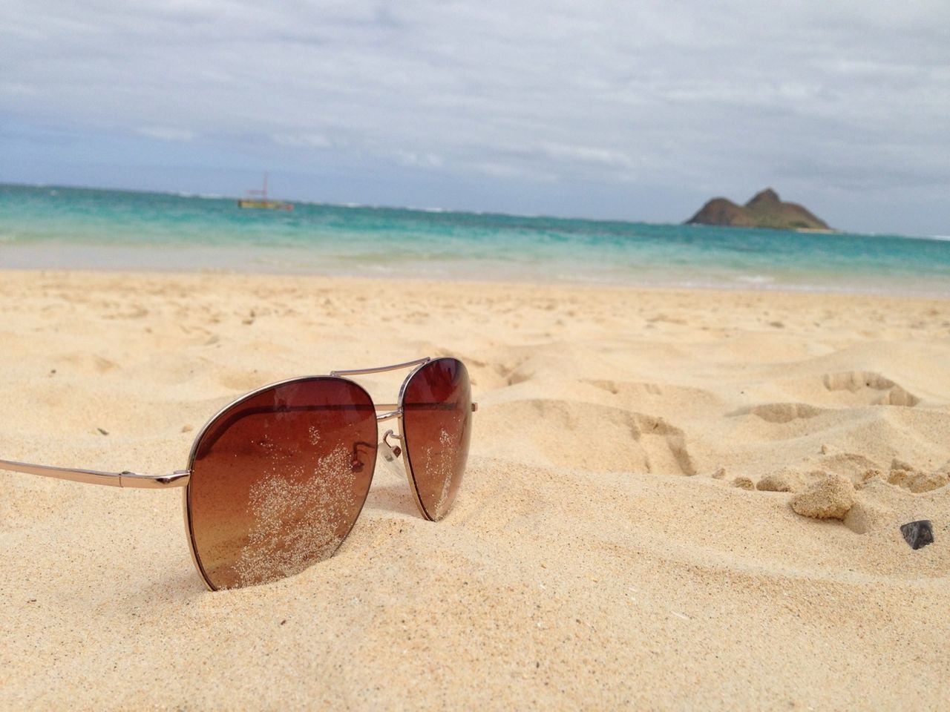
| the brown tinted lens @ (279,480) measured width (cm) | 6 |
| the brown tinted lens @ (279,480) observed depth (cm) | 25 |
